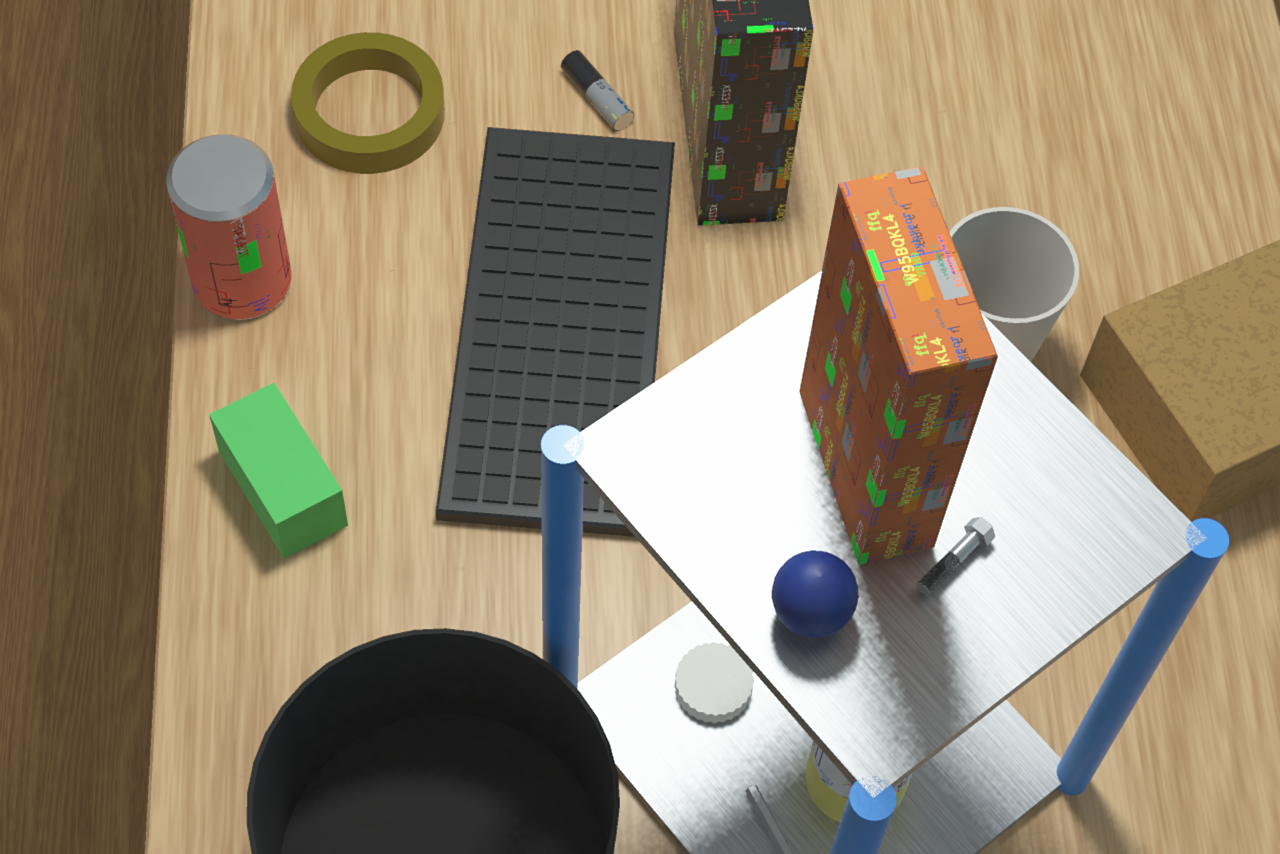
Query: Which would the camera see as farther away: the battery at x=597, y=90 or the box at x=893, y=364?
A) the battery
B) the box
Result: A)
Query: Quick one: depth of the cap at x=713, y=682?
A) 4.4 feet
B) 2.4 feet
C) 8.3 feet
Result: A)
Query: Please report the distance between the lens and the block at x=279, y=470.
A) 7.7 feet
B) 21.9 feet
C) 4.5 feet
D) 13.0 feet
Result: C)
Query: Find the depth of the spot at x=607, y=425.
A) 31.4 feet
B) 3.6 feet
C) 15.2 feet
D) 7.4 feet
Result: B)
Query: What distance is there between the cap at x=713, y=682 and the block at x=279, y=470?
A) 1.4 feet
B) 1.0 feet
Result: B)
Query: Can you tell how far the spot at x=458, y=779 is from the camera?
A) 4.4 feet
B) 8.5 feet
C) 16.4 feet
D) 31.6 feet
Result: A)
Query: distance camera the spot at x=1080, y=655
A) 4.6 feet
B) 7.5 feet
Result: A)
